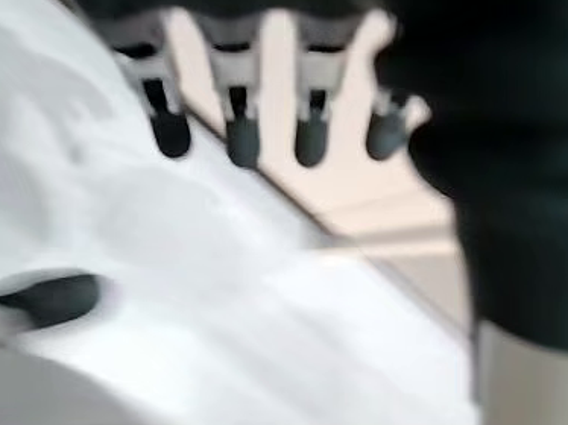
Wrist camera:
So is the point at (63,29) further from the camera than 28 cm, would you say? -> yes
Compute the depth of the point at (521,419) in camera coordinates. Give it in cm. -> around 10.7 cm
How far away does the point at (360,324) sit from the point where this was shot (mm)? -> around 874 mm
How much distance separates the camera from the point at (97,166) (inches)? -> around 25.9 in
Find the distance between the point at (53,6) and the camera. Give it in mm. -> around 675 mm
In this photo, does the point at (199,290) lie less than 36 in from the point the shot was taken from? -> yes
